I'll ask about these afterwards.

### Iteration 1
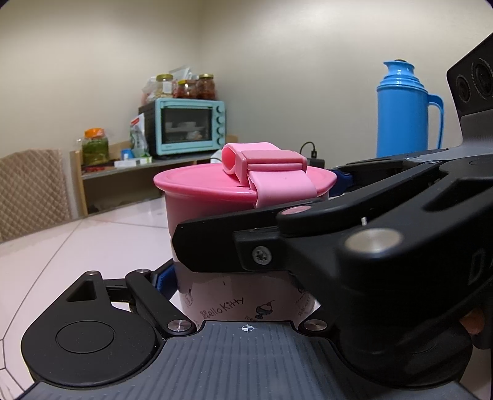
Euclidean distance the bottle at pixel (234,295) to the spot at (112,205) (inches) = 49.3
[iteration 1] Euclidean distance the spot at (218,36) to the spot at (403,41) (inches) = 43.4

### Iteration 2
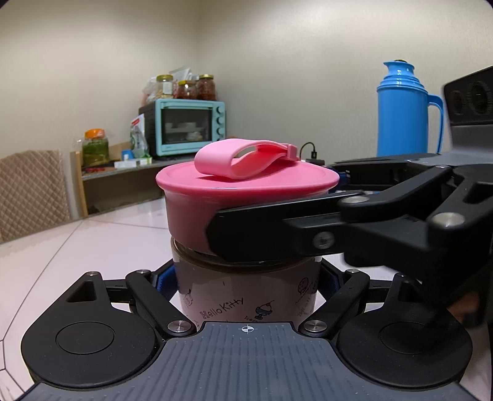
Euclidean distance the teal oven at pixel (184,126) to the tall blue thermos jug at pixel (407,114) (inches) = 41.9
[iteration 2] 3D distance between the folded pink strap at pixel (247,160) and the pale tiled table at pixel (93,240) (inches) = 15.2
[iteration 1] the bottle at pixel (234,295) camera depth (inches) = 3.4
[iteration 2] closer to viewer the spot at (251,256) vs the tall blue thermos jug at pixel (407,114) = spot at (251,256)
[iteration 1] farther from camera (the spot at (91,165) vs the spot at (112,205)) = spot at (112,205)
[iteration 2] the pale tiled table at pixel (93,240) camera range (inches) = 13.5
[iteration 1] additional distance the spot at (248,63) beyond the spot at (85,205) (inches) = 14.4
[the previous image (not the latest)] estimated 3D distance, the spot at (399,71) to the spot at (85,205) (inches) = 43.0
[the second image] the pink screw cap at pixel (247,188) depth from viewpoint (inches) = 2.9
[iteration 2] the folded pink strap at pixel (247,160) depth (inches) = 3.5
